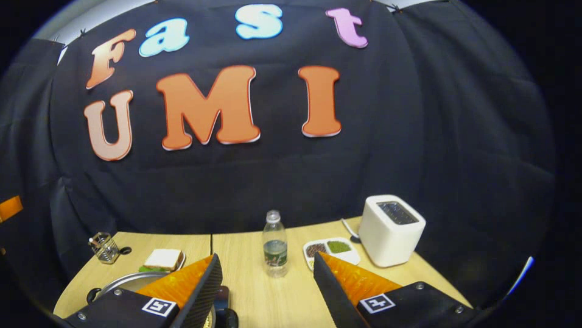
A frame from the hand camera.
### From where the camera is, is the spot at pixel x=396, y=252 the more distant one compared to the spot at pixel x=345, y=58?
No

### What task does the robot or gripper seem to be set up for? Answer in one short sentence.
It seems to be getting ready to prepare some food, perhaps with bread and a toaster.

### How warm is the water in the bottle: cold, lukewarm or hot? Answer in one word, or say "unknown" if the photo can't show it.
Unknown

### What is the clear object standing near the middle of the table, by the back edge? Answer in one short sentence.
It is a plastic bottle with a label around it.

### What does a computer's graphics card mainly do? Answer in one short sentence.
It mainly produces the images that are shown on the screen.

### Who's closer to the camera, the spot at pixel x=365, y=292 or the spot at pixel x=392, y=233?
The spot at pixel x=365, y=292

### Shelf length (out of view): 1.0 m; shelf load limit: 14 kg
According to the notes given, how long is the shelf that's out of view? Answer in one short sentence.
The shelf is 1.0 m long.

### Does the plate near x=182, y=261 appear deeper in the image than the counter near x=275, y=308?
Yes

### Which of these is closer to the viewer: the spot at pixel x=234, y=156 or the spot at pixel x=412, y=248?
The spot at pixel x=412, y=248

